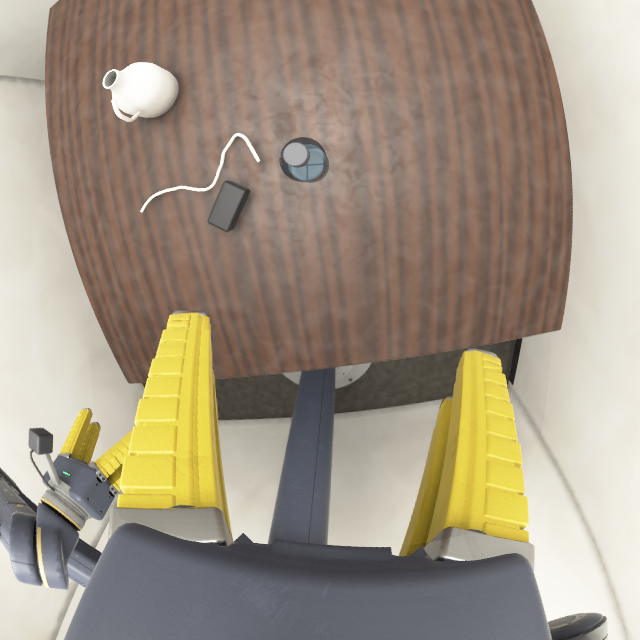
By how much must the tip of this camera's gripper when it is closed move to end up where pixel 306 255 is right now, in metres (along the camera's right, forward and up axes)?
(-0.033, 0.418, 0.149)

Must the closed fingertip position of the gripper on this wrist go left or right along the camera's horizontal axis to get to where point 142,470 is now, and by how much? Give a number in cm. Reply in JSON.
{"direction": "left", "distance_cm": 4.8}

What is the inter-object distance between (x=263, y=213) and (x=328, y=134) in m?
0.193

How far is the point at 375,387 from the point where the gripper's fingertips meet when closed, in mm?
1537

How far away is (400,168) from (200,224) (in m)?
0.405

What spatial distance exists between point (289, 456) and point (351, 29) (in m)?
1.051

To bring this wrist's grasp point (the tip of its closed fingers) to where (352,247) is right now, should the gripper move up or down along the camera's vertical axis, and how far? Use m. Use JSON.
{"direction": "up", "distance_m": 0.162}

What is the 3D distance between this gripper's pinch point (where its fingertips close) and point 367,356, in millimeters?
522

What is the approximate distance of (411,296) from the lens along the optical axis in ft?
1.919

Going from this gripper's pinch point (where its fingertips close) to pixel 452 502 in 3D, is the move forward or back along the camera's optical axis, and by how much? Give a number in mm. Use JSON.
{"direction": "back", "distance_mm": 87}

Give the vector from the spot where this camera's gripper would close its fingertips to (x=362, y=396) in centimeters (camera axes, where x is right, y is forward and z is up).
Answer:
(23.7, 149.8, -41.6)

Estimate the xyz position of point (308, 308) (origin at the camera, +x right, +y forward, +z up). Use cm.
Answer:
(-2.4, 61.2, 2.4)

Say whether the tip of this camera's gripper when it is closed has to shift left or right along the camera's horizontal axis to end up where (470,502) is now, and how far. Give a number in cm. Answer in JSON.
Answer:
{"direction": "right", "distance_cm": 3.0}

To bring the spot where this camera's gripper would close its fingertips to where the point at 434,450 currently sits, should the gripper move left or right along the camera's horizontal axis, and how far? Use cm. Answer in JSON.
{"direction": "right", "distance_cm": 4.2}

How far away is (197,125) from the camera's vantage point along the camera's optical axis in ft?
1.490

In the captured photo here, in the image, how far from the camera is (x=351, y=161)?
0.478 m

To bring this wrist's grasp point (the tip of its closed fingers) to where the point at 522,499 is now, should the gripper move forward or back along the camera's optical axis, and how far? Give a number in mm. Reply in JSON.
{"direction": "back", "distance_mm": 90}

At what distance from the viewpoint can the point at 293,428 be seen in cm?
91.0

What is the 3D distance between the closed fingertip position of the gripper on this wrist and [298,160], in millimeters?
268

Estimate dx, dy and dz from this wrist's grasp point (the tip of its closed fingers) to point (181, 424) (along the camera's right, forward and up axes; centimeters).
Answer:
(-4.4, -7.4, -0.5)
